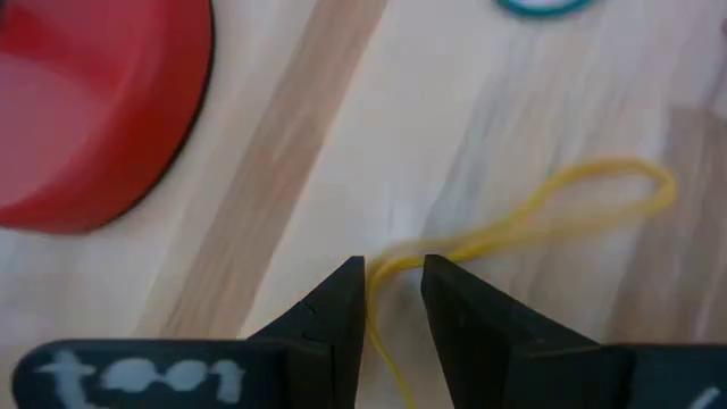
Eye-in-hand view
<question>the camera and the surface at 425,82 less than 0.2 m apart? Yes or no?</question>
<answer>Yes.</answer>
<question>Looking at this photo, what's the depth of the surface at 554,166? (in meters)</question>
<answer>Looks like 0.079 m.</answer>
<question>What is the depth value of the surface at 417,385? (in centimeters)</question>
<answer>Looks like 8.5 cm.</answer>
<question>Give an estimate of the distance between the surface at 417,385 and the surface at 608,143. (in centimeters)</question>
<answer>Approximately 6.7 cm.</answer>
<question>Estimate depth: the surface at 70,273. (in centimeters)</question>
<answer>12.5 cm from the camera.</answer>
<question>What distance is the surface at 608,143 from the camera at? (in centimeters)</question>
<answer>7.6 cm from the camera.</answer>
